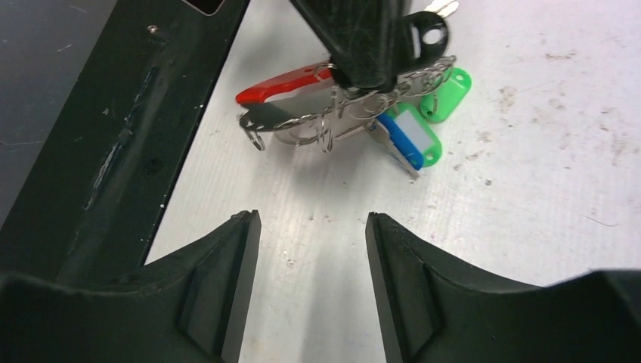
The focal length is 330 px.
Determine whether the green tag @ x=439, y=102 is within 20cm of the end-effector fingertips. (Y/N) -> Y
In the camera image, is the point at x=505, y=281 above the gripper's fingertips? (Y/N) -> N
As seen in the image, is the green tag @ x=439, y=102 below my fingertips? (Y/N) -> N
